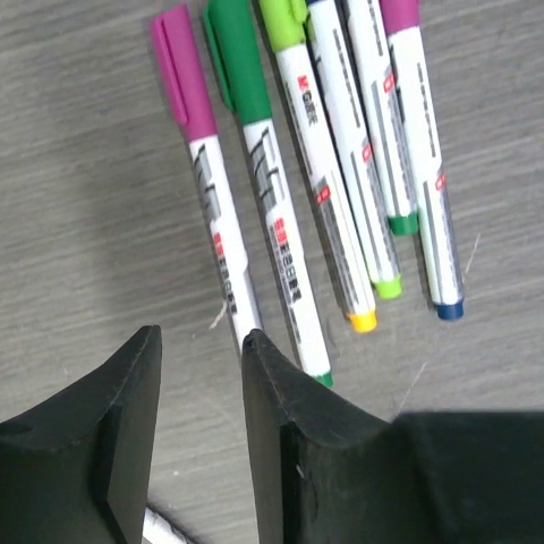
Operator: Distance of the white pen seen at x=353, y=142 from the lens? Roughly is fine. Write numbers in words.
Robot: one hundred fifty-seven millimetres
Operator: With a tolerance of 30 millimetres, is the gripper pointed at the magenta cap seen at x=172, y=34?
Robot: nope
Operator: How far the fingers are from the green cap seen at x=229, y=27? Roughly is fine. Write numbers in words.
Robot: ninety-five millimetres
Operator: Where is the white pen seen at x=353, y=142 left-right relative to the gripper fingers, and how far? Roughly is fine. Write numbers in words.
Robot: right by fifty millimetres
